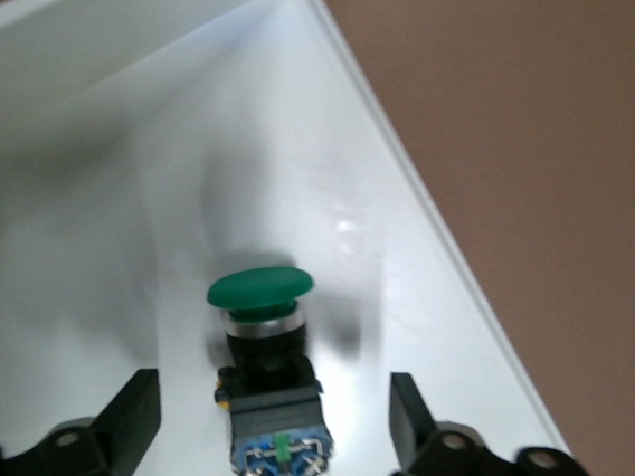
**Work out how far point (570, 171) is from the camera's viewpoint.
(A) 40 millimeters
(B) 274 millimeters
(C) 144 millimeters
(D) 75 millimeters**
(B) 274 millimeters

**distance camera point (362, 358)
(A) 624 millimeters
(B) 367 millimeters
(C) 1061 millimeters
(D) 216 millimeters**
(D) 216 millimeters

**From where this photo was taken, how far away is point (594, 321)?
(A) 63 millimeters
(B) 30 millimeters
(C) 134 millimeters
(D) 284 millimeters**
(D) 284 millimeters

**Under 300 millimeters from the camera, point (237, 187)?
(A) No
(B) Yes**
(B) Yes

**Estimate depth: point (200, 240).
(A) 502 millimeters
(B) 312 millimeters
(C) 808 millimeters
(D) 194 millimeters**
(D) 194 millimeters

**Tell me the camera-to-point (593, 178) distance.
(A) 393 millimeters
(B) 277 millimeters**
(B) 277 millimeters

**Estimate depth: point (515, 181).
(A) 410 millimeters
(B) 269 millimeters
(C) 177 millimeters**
(B) 269 millimeters

